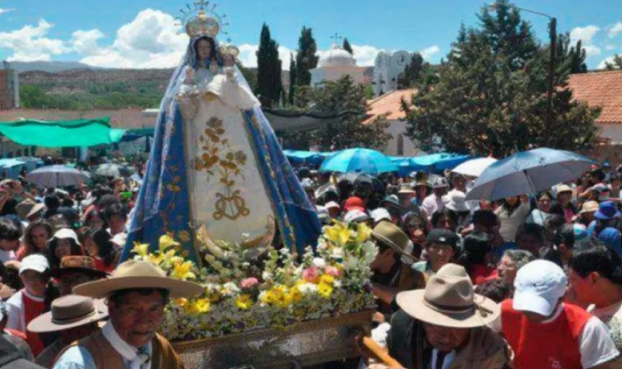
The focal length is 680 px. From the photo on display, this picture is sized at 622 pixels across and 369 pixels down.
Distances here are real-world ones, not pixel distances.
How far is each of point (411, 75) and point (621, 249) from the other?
42.0 m

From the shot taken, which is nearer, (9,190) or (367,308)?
(367,308)

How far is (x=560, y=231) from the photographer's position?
6.62 metres

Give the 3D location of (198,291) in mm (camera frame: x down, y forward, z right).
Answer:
(520, 3283, -545)

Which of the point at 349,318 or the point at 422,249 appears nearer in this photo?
the point at 349,318

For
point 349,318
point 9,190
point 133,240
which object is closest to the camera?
point 349,318

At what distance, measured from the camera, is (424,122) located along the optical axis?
24.9 meters

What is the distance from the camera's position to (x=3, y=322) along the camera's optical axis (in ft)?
13.7

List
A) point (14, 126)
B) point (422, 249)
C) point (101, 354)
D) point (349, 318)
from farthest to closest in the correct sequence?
point (14, 126) → point (422, 249) → point (349, 318) → point (101, 354)

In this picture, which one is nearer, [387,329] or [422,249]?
[387,329]

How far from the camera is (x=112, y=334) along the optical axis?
293 cm

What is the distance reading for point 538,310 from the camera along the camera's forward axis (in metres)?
3.12

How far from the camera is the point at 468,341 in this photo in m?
3.13

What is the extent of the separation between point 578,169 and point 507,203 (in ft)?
3.02

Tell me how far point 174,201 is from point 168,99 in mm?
977

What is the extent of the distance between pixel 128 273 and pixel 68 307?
2.21 ft

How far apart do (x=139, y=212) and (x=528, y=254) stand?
308 cm

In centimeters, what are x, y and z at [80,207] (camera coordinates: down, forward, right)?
(40, 1151, -392)

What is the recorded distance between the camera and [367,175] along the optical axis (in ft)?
35.6

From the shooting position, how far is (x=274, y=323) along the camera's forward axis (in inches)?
156

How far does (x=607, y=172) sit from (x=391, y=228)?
13946 mm

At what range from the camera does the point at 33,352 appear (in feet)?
13.2

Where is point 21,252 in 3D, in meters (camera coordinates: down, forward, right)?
(0.65, 6.50, -2.78)
